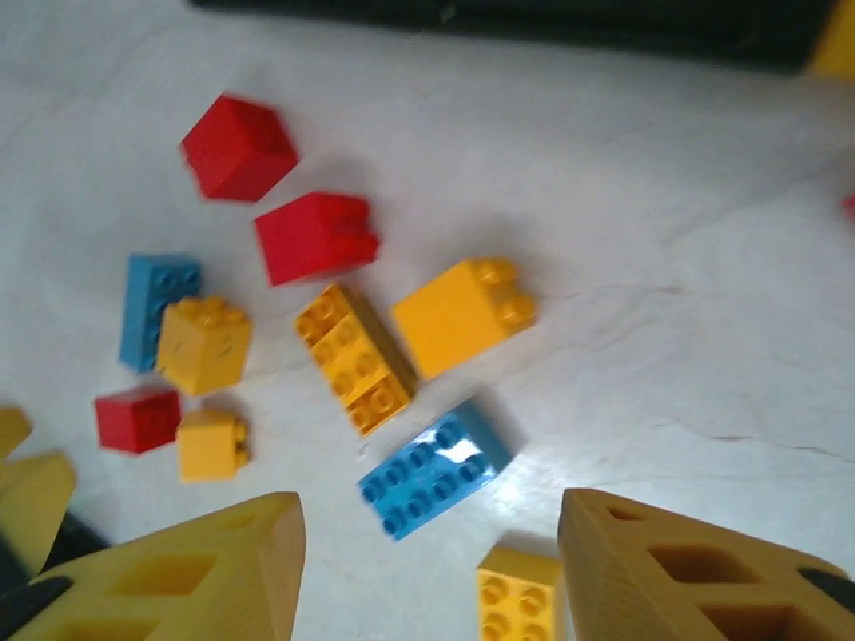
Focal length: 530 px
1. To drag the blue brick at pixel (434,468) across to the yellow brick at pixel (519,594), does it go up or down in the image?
down
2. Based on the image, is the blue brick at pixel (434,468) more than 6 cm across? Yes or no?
no
